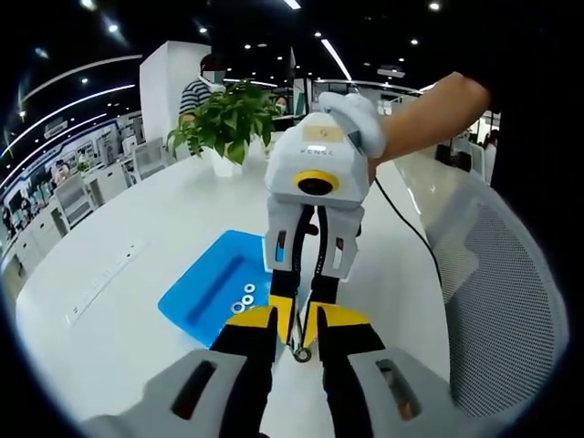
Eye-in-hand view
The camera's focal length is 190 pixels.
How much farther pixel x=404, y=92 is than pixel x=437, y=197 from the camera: 2.01 meters.
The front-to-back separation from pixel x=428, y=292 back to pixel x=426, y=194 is 2.16 meters.
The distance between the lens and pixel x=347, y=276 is 0.15 meters.
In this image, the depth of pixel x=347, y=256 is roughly 0.15 meters.
